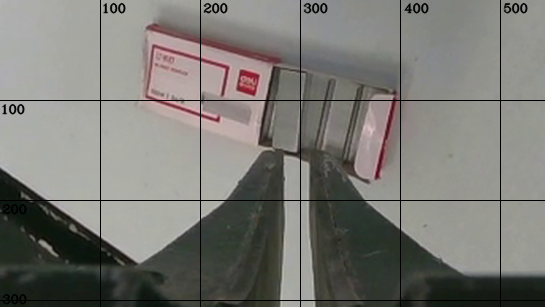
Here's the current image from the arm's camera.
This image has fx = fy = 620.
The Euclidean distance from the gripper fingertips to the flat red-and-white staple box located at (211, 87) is 13.8 cm.
